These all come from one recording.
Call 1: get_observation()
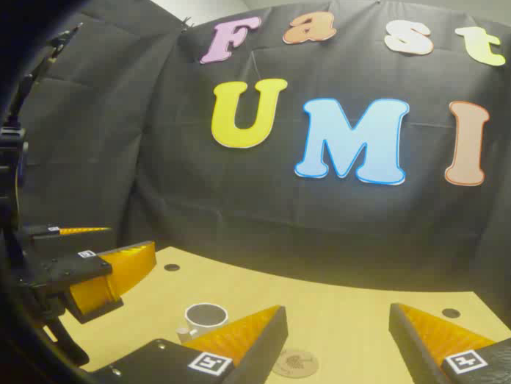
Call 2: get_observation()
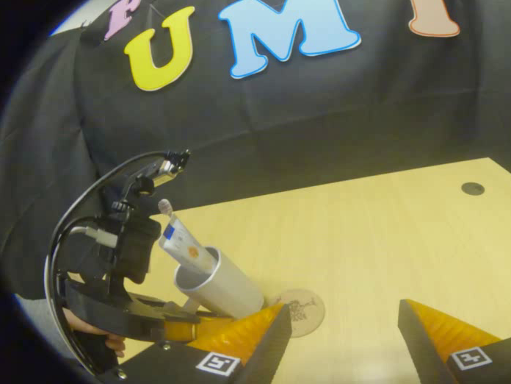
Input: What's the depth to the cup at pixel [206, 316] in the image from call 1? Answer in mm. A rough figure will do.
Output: about 364 millimeters
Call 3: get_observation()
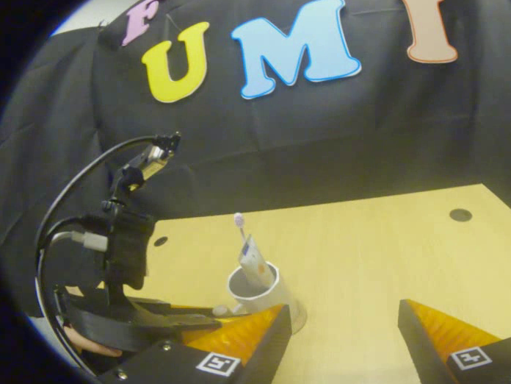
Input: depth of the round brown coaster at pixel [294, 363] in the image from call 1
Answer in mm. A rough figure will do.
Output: about 315 millimeters
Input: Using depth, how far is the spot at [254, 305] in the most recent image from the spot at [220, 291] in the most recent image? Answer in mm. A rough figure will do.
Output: about 193 millimeters
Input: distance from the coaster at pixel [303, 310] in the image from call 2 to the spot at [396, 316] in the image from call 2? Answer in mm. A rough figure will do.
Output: about 125 millimeters
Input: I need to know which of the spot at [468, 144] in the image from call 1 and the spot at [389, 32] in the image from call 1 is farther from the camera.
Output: the spot at [389, 32] in the image from call 1
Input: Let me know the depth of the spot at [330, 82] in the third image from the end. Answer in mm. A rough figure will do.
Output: about 719 millimeters
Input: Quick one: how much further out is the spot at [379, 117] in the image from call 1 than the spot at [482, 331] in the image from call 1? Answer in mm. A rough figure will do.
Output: about 381 millimeters
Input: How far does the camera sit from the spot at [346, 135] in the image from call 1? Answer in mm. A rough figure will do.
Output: about 687 millimeters
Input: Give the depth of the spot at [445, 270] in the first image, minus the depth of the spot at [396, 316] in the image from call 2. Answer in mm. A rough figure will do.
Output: 315 millimeters
